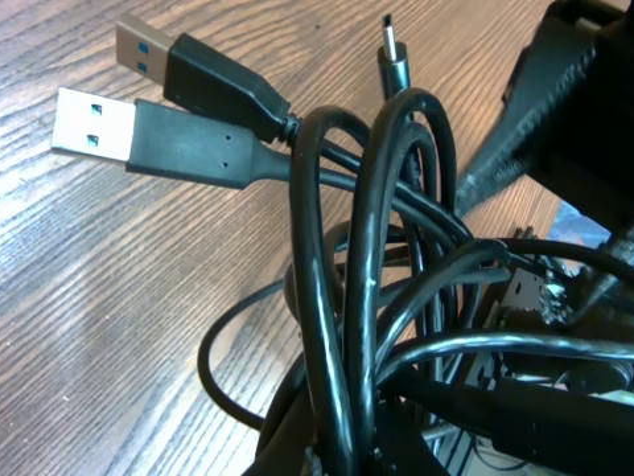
farther target (the spot at pixel 202,160, the spot at pixel 280,262):
the spot at pixel 280,262
viewer distance to the spot at pixel 522,300:
434 millimeters
closest to lens, the spot at pixel 49,79 or the spot at pixel 573,365:
the spot at pixel 49,79
Distance (the spot at pixel 135,401, the spot at pixel 573,365):
312 millimeters
depth of the spot at pixel 135,401:
242 millimeters
the spot at pixel 202,160 ↔ the spot at pixel 280,262 distance:
219 millimeters
